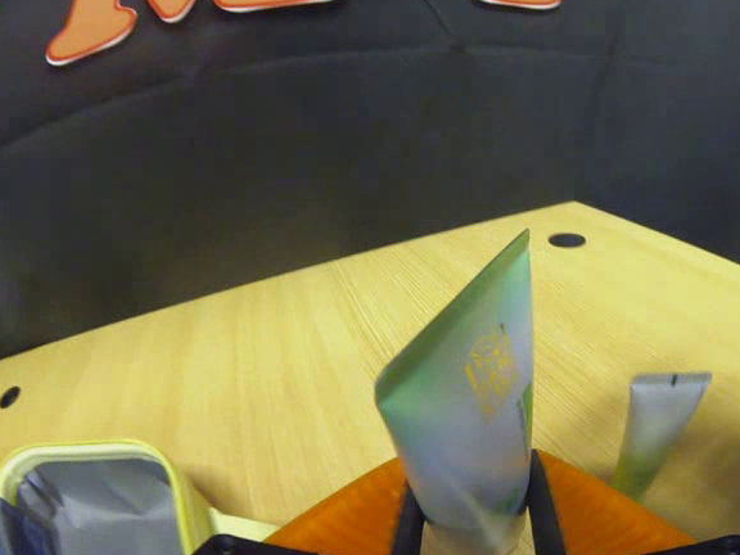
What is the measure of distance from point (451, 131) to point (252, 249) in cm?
34.6

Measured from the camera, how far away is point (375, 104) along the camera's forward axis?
514 mm

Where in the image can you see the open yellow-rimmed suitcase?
(90, 509)

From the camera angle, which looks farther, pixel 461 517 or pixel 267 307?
pixel 267 307

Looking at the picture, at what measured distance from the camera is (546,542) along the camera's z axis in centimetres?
7.6

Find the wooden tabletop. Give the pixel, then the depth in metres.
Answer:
(264,387), 0.383 metres

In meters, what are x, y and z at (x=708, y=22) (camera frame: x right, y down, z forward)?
(0.426, -0.418, 0.313)

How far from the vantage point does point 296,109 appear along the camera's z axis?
0.48 metres

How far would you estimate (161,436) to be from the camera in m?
0.34

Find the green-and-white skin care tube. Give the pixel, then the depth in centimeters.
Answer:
(466, 413), 8.5 centimeters

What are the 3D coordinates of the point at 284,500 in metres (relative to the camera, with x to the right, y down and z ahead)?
(-0.074, 0.180, 0.258)

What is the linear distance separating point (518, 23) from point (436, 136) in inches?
9.02

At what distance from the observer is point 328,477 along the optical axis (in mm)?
273

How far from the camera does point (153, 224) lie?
1.604ft

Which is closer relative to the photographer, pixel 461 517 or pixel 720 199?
pixel 461 517

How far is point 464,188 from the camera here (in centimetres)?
62.6

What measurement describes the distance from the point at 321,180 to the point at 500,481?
50.5 centimetres

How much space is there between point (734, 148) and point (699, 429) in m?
0.49

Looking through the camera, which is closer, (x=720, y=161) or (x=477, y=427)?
(x=477, y=427)

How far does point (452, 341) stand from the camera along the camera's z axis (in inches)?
3.17
